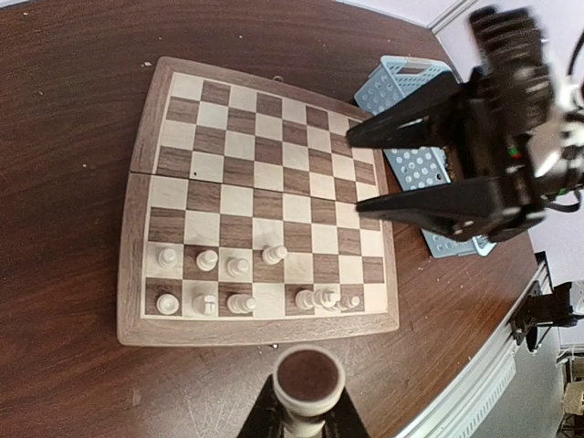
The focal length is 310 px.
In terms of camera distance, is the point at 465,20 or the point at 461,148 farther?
the point at 465,20

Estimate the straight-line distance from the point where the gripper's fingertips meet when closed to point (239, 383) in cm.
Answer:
19.8

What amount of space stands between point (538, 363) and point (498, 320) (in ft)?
0.851

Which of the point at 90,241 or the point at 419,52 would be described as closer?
the point at 90,241

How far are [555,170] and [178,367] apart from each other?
0.312 m

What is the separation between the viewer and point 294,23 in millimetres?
419

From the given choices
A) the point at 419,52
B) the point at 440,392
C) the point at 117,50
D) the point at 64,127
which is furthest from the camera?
the point at 419,52

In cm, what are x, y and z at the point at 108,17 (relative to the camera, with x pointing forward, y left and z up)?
(27.6, 24.6, 26.9)

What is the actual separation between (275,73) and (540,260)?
2.661ft

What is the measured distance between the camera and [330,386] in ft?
0.209

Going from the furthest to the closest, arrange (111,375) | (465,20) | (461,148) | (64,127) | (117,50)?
(465,20)
(117,50)
(64,127)
(111,375)
(461,148)

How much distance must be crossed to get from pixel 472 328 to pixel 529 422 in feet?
1.266

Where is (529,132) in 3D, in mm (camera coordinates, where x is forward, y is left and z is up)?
(124, -119, 50)

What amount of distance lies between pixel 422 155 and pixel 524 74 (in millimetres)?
275

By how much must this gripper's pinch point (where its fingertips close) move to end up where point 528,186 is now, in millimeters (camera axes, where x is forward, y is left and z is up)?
(33, -115, 74)

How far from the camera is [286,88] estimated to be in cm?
34.0

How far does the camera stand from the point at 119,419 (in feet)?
0.652

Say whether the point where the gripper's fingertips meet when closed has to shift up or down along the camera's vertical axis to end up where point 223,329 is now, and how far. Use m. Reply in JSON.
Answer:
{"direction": "down", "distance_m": 0.032}

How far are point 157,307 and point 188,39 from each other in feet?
1.050

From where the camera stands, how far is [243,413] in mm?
251

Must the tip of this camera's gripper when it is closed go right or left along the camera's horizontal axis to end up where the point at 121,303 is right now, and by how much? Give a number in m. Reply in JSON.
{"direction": "left", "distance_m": 0.142}

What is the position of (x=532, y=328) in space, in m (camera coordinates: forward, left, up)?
(0.523, -0.512, -0.220)

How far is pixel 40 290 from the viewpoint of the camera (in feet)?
0.641

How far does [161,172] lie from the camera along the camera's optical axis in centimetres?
24.9

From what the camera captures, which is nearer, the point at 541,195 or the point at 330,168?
the point at 541,195

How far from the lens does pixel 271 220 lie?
0.288m

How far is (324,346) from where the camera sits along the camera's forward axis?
307 mm
